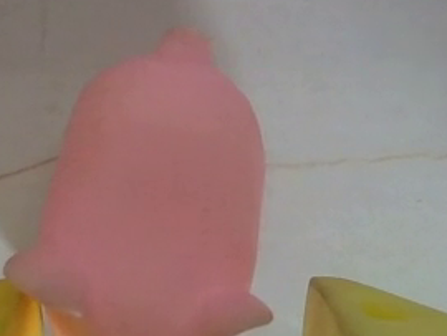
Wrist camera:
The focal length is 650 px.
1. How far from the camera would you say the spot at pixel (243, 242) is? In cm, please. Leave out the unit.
9.0
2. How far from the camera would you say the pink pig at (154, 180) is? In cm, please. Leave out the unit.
8.9
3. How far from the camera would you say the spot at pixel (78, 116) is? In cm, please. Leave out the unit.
9.6
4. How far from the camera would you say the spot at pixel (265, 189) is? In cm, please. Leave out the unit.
10.9
